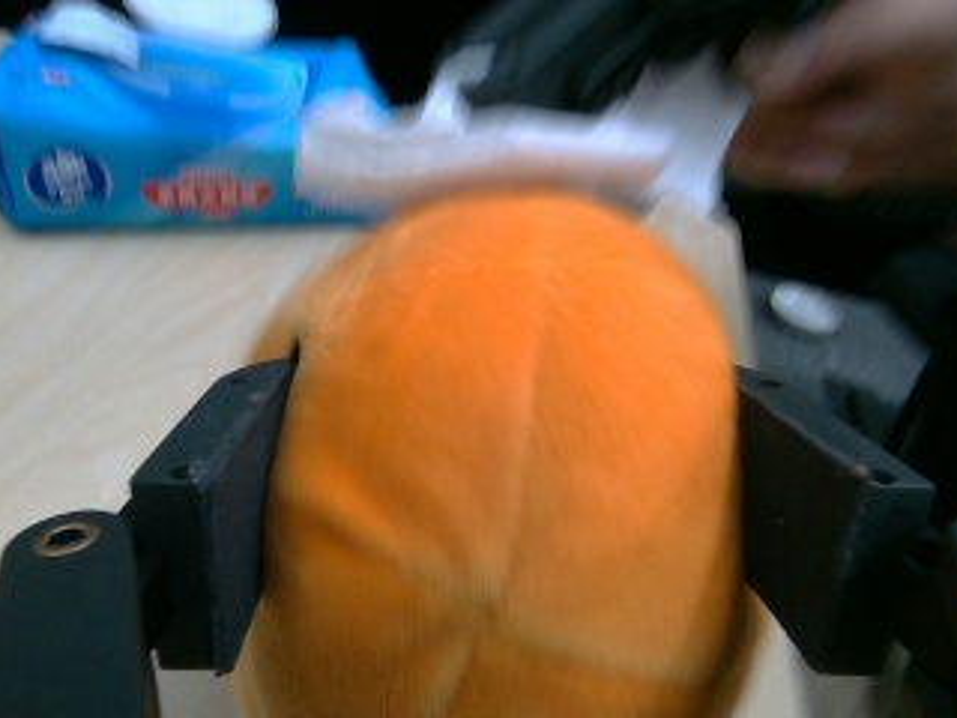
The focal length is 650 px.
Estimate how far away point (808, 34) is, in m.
0.141
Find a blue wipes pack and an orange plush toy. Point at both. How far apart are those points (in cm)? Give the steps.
Blue wipes pack: at (145, 136), depth: about 29.1 cm
Orange plush toy: at (503, 531), depth: about 7.1 cm
Offset across the image: about 18.3 cm
Depth offset = 29.1 - 7.1 = 22.0 cm
Distance = sqrt(offset across the image^2 + depth offset^2) = sqrt(18.3^2 + 22.0^2) = 28.6 cm
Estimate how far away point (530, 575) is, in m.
0.070
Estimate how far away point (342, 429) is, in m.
0.079
